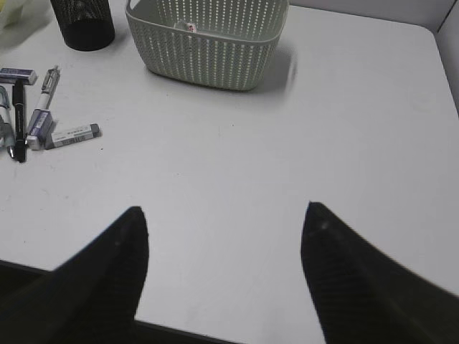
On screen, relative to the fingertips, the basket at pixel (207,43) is higher.
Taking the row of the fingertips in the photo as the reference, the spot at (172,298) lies below it.
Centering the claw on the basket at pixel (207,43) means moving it 0.018 meters left and 0.023 meters up.
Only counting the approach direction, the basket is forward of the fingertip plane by 0.358 meters.
